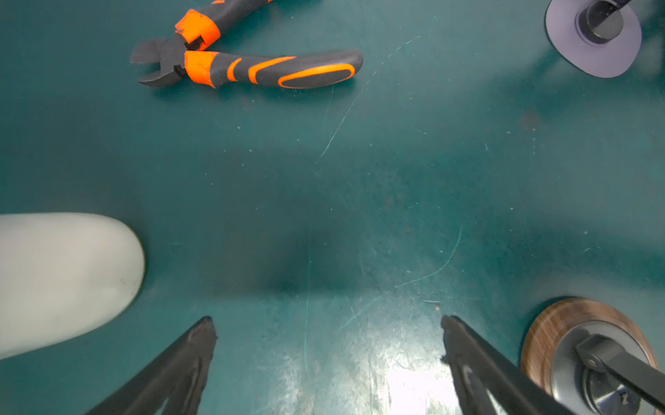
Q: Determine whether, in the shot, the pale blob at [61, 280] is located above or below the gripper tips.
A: above
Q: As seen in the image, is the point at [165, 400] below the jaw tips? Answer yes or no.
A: yes
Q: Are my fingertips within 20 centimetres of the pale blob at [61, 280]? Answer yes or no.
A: yes
